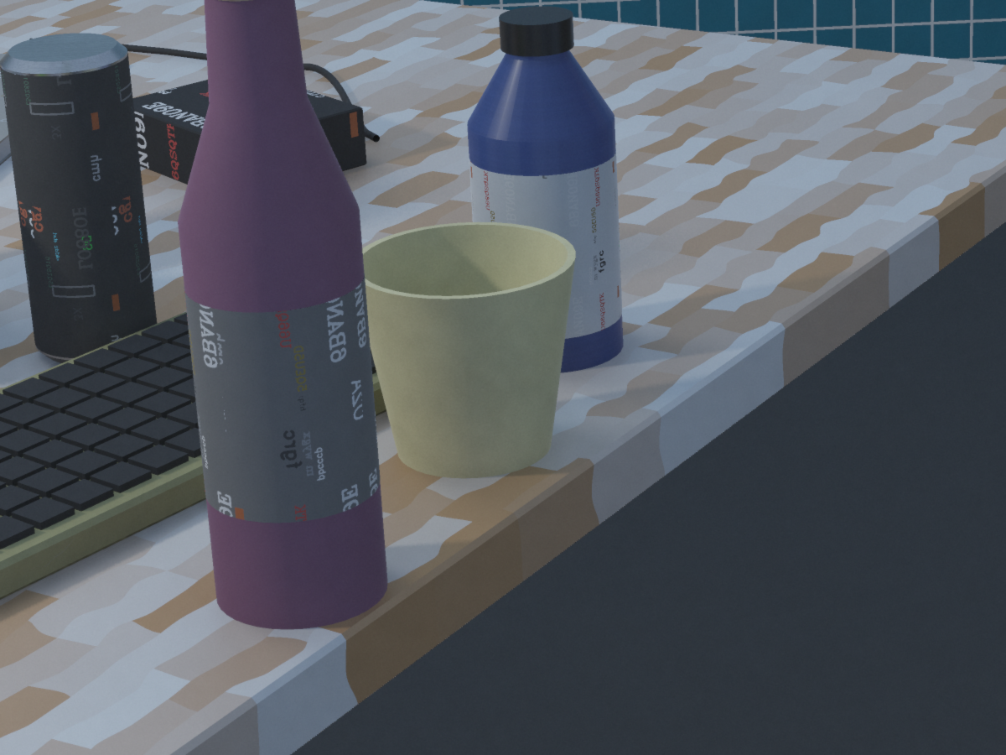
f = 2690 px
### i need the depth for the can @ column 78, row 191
43.9 in

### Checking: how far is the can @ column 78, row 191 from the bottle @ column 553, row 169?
7.9 in

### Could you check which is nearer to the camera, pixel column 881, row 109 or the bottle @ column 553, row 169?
the bottle @ column 553, row 169

